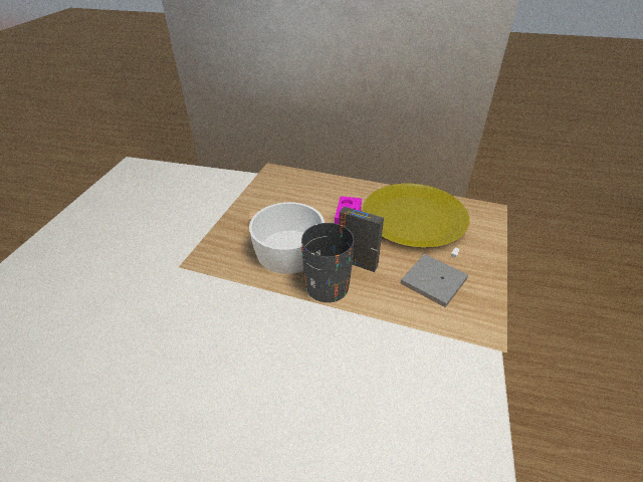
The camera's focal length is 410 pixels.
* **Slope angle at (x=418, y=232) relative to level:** 0°
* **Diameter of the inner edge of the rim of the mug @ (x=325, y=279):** 7.7 centimeters
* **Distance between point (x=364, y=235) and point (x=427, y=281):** 13.3 centimeters
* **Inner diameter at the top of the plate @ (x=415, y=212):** 20.4 centimeters
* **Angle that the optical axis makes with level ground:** 41°
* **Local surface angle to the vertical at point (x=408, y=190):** 66°
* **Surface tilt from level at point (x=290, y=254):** 88°
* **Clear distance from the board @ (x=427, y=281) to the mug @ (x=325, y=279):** 8.7 centimeters
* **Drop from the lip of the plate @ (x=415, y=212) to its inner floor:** 1.3 centimeters
